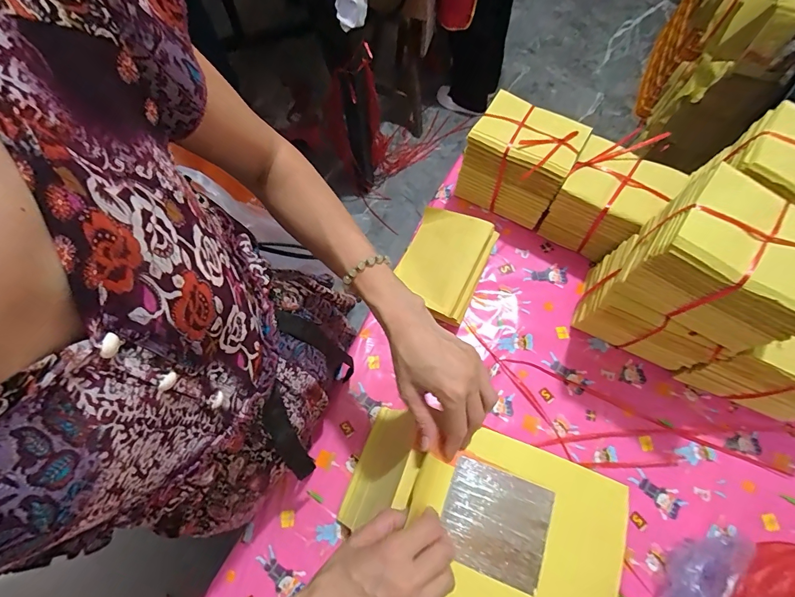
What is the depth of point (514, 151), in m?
0.605
